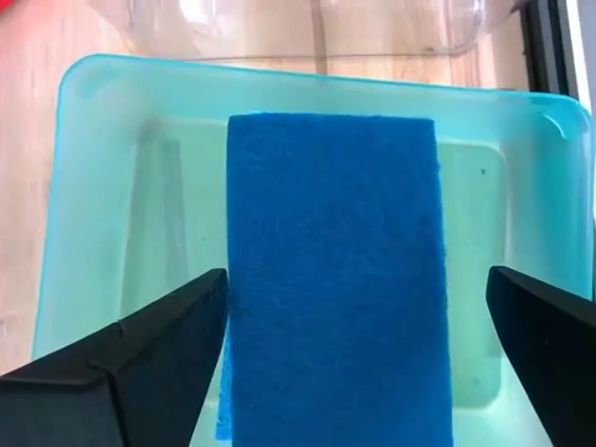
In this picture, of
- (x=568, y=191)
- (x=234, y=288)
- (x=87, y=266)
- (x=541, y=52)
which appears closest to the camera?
(x=234, y=288)

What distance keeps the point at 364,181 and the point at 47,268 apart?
14.7 cm

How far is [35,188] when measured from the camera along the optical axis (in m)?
0.252

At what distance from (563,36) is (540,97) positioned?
94 millimetres

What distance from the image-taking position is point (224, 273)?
0.341ft

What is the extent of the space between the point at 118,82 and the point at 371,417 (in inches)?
7.47

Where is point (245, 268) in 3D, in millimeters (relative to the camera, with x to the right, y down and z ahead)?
(-15, 13, 116)

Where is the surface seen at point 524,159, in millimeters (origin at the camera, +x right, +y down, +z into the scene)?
(137, -39, 232)

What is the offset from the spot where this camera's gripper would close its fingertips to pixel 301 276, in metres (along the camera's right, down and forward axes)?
(-0.018, -0.002, 0.008)

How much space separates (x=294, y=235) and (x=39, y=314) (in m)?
0.132

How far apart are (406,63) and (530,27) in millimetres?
88

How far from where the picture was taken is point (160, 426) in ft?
0.239

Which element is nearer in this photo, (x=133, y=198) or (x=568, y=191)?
(x=568, y=191)

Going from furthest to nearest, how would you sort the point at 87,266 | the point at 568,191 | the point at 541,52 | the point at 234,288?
the point at 541,52 → the point at 87,266 → the point at 568,191 → the point at 234,288

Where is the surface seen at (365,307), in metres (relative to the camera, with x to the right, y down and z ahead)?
(0.020, 0.024, 0.115)

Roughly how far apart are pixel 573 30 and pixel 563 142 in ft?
0.324

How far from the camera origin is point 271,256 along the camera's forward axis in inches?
4.58

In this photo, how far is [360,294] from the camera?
11.5 cm

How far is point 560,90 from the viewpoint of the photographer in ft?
0.784

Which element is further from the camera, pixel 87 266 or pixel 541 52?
pixel 541 52

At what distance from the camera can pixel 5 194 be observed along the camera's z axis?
0.826ft

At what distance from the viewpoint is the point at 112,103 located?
21.7 centimetres

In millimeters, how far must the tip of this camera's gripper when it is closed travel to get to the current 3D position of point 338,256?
14

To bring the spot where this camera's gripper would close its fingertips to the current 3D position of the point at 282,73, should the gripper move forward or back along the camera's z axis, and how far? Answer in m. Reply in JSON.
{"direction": "forward", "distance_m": 0.084}

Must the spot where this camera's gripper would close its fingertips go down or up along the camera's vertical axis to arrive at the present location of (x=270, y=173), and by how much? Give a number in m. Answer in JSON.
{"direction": "up", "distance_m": 0.032}

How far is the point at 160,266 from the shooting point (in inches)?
9.80
